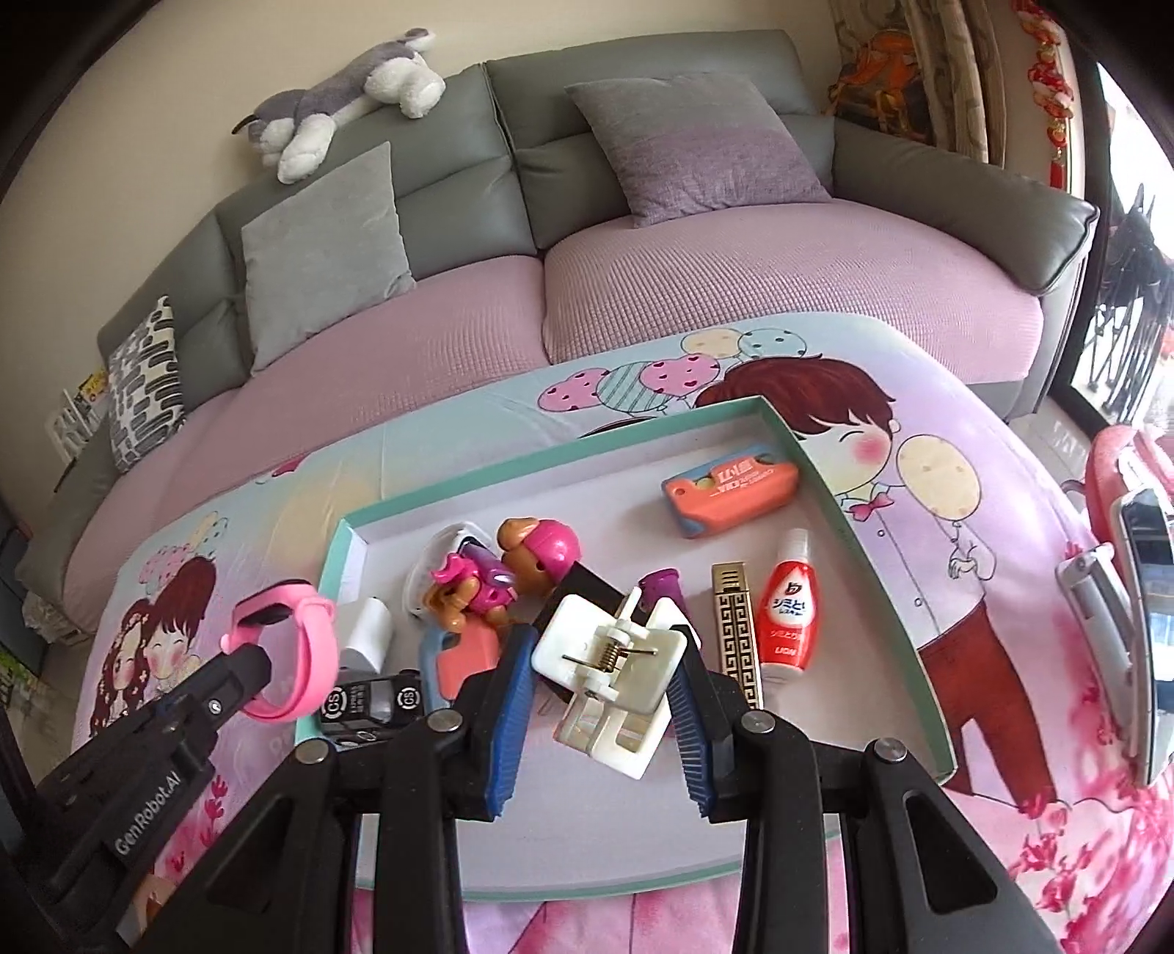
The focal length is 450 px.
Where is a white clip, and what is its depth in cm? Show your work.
Position in the image: (617, 664)
Endpoints: (541, 637), (664, 694)
Apparent span = √((664 − 541)² + (694 − 637)²) = 136 px
Real span ≈ 3.3 cm
Depth = focal length × real span ÷ apparent span = 450 × 3.3 ÷ 136 = 10.9 cm
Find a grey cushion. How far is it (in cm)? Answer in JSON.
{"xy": [323, 256], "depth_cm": 64.5}
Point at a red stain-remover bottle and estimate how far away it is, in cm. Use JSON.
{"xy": [789, 607], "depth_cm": 18.0}
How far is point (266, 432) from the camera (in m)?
0.505
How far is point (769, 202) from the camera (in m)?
0.633
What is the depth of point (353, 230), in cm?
64.5
